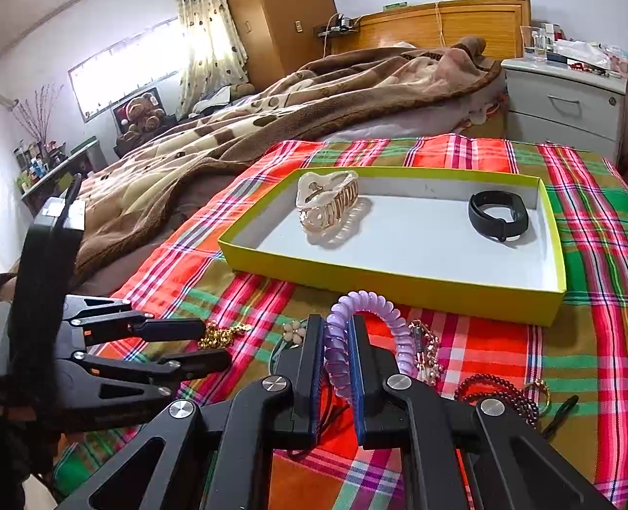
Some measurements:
What's the spatial distance between the spot at x=166, y=22 and the yellow tray located at x=433, y=280?
Answer:
296.2 cm
Is it more than 30 cm from the camera to the yellow tray located at x=433, y=280? Write 1 for yes and 0 for no.
Answer:
0
The spot at x=197, y=386 — depth?
Answer:
19.4 cm
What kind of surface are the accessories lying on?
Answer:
A colorful plaid cloth
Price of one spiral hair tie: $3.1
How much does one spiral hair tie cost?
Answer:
$3.1
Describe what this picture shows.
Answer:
Robotic grippers are working among hair accessories and jewelry, with a shallow box holding a couple of items and a room with a bed in the background.
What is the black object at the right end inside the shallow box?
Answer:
It is a black band that looks like a fitness tracker or wristband.
